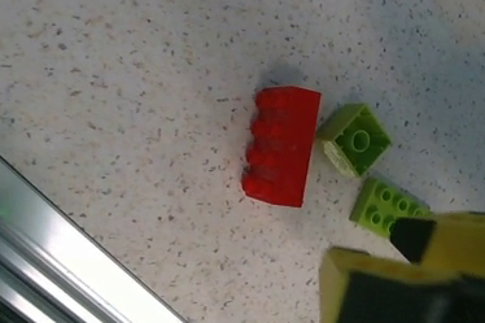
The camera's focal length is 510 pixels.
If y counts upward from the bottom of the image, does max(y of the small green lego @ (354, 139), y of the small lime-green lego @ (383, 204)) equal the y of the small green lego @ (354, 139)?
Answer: yes
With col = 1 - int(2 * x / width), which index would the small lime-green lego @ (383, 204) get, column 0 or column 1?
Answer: column 0
